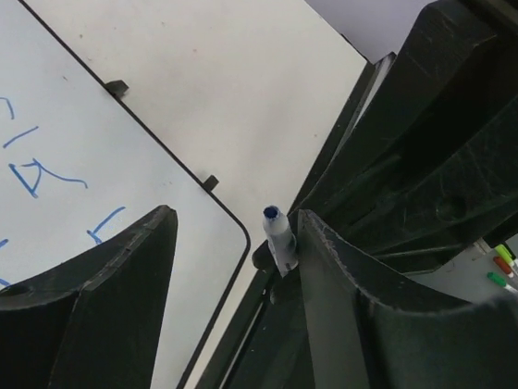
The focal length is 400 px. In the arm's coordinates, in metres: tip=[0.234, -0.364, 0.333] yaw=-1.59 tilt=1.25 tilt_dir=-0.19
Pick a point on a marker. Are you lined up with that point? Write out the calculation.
Marker: pixel (280, 236)
Going straight down, the gripper lands at: (103, 270)
Offset right in the image ≈ 0.014 m
Offset up in the image ≈ -0.007 m, after correcting for the viewing angle (in raw pixels, the point is above the landing spot)
Image right, in the arm's axes = (cos(yaw), sin(yaw)) = (cos(-1.59), sin(-1.59)) = (-0.019, -1.000)
Image up, in the arm's axes = (-sin(yaw), cos(yaw)) = (1.000, -0.019)
Move = offset right × image right + offset up × image up = 0.014 × (-0.019, -1.000) + (-0.007) × (1.000, -0.019) = (-0.007, -0.014) m
Target = tip + move = (0.234, -0.364) + (-0.007, -0.014) = (0.227, -0.378) m
Length of the move = √((-0.007)² + (-0.014)²) = 0.016 m
Lined up (within 0.02 m)? 0.016 < 0.02, so yes
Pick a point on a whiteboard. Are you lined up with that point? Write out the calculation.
Whiteboard: pixel (14, 167)
Going straight down, the gripper lands at: (103, 270)
Offset right in the image ≈ -0.090 m
Offset up in the image ≈ 0.067 m
Image right, in the arm's axes = (cos(yaw), sin(yaw)) = (cos(-1.59), sin(-1.59)) = (-0.019, -1.000)
Image up, in the arm's axes = (-sin(yaw), cos(yaw)) = (1.000, -0.019)
Move = offset right × image right + offset up × image up = -0.090 × (-0.019, -1.000) + 0.067 × (1.000, -0.019) = (0.069, 0.089) m
Target = tip + move = (0.234, -0.364) + (0.069, 0.089) = (0.303, -0.275) m
Length of the move = √(0.069² + 0.089²) = 0.113 m
Lined up (within 0.02 m)? 0.113 ≥ 0.02, so no
